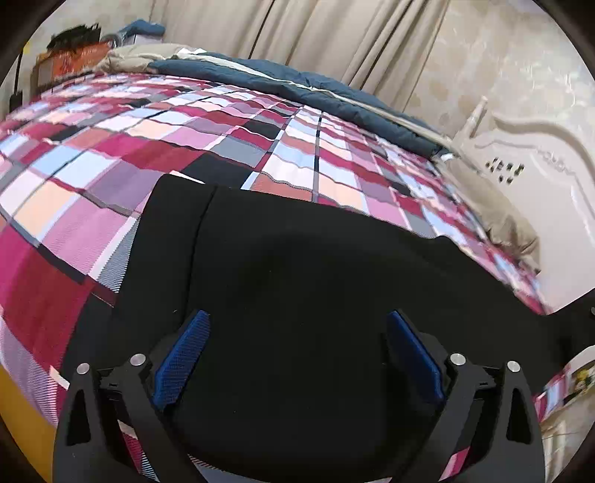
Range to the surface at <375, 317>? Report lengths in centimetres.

Approx. 14.3 centimetres

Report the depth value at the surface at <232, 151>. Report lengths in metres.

Approx. 0.249 metres

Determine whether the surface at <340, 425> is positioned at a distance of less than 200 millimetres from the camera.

Yep

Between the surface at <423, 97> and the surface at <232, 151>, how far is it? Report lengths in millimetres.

Approx. 1704 millimetres

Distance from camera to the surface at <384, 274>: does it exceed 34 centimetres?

Nope

